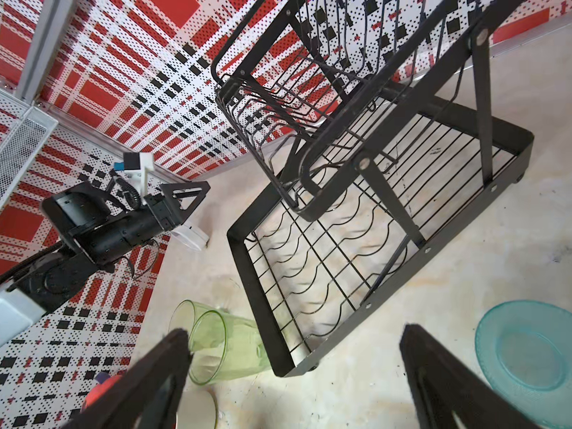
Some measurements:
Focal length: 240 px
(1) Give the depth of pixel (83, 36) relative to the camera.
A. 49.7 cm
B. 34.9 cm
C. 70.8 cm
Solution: A.
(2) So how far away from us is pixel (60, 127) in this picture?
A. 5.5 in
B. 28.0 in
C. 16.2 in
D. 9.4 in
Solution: B.
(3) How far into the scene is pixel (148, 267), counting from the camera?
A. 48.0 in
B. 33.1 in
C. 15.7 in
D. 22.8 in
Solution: B.
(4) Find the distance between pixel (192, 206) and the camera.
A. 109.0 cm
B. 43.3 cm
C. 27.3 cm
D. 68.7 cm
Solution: B.
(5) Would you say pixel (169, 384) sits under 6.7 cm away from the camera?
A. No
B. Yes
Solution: A.
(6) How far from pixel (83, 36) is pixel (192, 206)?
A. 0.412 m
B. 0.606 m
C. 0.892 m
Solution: A.
